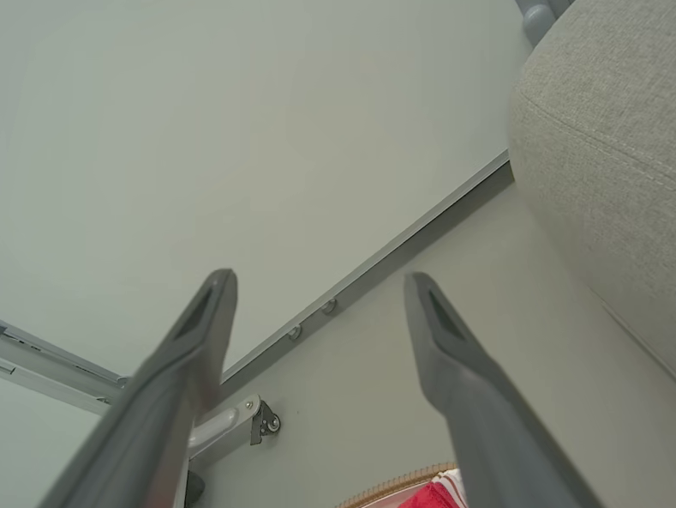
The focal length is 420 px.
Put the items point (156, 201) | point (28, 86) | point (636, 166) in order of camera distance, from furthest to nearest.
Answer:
1. point (156, 201)
2. point (28, 86)
3. point (636, 166)

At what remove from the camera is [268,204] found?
0.661m

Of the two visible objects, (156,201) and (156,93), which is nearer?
(156,93)

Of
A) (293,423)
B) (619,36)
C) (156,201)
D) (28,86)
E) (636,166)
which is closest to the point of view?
(636,166)

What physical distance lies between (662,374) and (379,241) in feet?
1.367

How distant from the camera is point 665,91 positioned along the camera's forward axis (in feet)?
0.748

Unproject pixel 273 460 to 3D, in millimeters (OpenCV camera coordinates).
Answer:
(-115, 371, 749)

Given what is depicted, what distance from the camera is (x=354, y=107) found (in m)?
0.596

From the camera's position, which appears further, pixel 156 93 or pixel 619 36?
pixel 156 93

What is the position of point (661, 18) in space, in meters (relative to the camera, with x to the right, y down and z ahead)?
(0.185, -0.135, 0.245)

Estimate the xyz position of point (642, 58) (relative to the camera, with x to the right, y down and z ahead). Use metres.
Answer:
(0.173, -0.111, 0.246)

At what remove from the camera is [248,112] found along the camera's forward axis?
573 mm

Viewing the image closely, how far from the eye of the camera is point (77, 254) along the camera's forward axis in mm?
650

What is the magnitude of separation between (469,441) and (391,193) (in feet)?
2.068

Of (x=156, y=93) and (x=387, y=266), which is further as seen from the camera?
(x=387, y=266)

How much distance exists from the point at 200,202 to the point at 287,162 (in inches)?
5.91

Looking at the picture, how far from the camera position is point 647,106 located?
235 mm

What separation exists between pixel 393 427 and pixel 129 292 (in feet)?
1.610

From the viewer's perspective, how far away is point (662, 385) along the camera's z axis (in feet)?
1.455

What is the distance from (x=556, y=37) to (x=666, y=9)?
8.7 centimetres

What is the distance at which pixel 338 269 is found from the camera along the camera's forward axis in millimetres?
759

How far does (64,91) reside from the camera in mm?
507

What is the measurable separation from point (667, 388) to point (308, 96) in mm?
528
